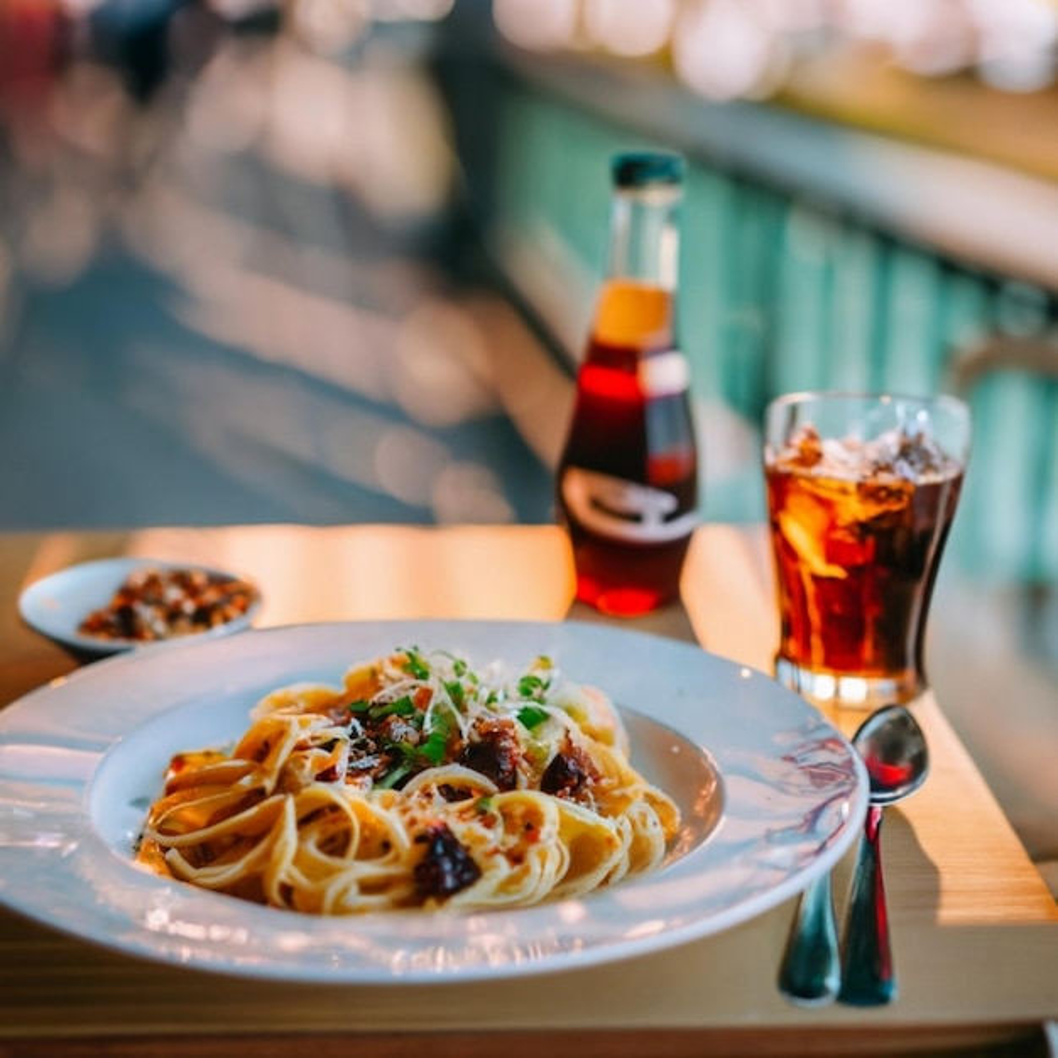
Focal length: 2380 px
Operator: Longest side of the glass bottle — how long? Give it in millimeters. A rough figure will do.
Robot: Roughly 192 mm
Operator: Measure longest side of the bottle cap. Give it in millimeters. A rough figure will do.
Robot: Roughly 26 mm
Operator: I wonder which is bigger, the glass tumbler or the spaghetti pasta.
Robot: The spaghetti pasta
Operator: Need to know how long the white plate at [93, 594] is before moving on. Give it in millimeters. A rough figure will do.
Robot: Roughly 99 mm
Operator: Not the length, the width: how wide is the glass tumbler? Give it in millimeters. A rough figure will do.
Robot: Roughly 67 mm
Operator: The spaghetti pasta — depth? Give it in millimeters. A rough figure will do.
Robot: Roughly 787 mm
